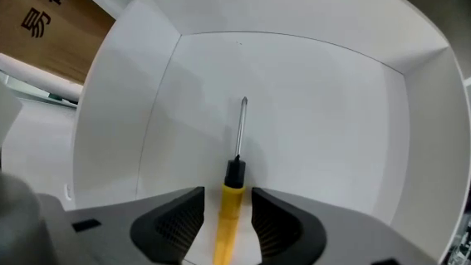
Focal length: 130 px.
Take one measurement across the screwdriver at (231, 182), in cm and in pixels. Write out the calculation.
True size ≈ 1.8 cm
Opposite edges: (224, 181), (244, 184)
Size in the image = √((244 − 224)² + (184 − 181)²) = 20 px
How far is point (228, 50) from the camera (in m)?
0.121
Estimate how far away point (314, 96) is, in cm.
9.6
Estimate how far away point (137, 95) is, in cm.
11.3
